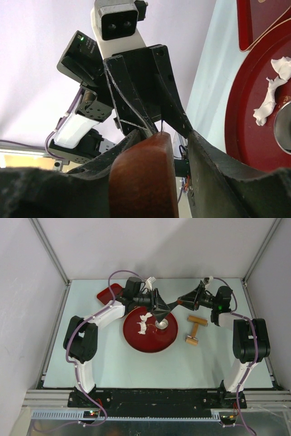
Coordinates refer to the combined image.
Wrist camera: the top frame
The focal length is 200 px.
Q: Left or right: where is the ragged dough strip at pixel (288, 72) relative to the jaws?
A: right
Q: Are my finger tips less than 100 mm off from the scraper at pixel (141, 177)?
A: yes
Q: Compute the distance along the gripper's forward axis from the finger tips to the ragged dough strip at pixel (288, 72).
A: 155 mm
